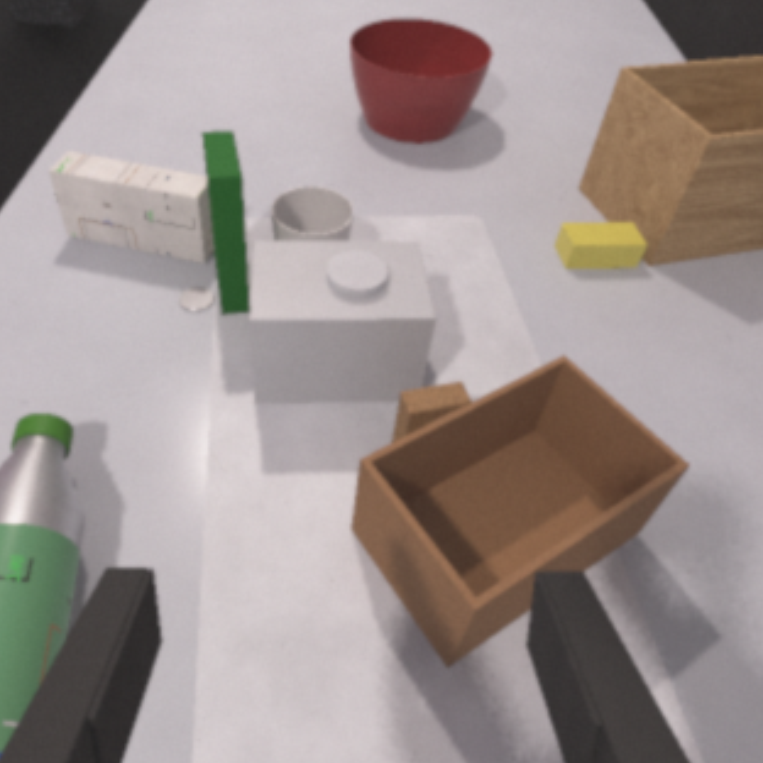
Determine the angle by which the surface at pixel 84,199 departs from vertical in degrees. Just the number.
0
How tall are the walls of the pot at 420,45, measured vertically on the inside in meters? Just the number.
0.07
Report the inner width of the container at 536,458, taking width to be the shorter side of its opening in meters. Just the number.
0.08
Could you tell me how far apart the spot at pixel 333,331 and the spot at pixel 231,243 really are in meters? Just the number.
0.10
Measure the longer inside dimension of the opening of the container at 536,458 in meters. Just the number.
0.13
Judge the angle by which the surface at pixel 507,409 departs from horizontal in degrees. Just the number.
90
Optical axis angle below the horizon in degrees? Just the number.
49
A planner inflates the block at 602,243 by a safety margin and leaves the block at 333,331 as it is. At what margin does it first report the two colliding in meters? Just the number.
0.15
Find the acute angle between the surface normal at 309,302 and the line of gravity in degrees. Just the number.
0
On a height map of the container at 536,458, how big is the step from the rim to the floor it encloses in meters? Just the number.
0.06
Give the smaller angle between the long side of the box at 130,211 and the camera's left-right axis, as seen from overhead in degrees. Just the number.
11
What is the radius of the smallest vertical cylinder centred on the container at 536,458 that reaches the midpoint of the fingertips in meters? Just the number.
0.16
